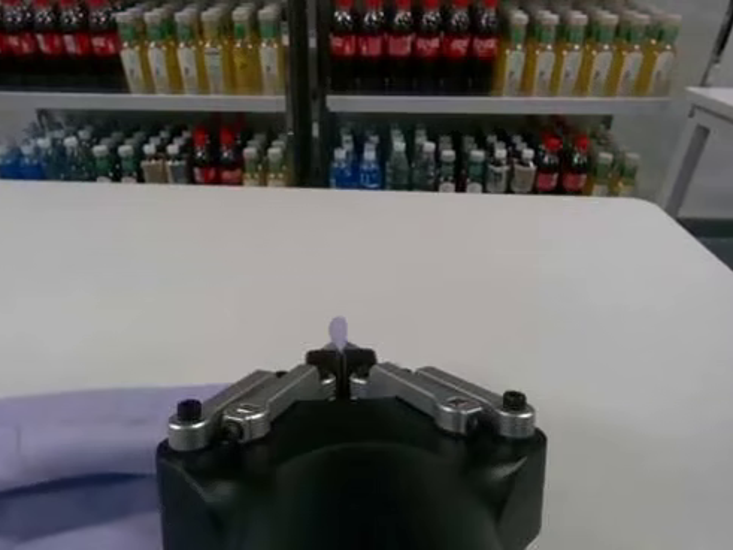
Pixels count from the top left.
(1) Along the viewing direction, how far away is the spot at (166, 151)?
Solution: Relative to the camera, the spot at (166, 151) sits at a depth of 139.6 centimetres.
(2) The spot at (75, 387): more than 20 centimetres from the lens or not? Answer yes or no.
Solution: yes
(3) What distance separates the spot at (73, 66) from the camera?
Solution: Along the camera's viewing axis, the spot at (73, 66) is 128.1 centimetres out.
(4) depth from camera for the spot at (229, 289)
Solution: The estimated depth of the spot at (229, 289) from the camera is 41.0 centimetres.
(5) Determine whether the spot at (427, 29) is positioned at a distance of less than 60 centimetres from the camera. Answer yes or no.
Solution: no
